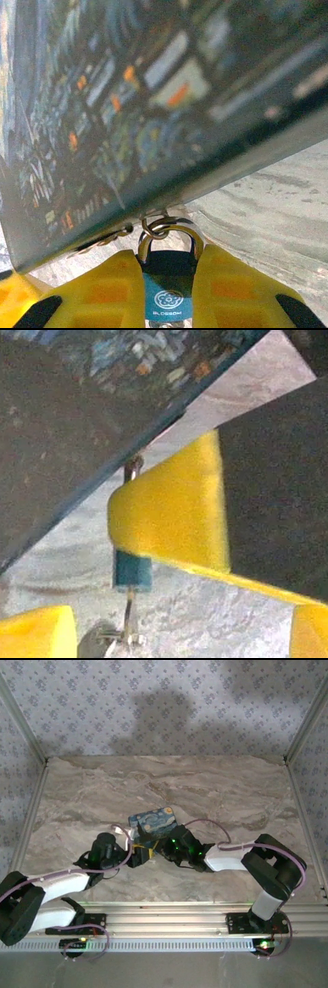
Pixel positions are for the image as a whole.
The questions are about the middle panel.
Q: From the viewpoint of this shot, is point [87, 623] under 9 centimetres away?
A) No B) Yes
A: A) No
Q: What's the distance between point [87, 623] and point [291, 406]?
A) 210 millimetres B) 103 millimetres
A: B) 103 millimetres
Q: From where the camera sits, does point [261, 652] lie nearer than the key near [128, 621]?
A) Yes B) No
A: B) No
